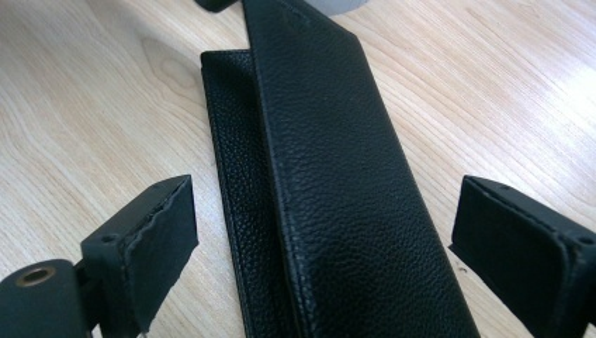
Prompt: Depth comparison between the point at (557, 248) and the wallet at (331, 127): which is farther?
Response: the wallet at (331, 127)

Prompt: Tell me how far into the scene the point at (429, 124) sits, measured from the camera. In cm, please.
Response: 19.4 centimeters

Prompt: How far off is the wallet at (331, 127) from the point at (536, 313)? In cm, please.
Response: 8.9 centimeters

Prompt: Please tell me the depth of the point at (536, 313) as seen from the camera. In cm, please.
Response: 6.7 centimeters

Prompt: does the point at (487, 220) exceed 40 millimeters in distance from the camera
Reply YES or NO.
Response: YES

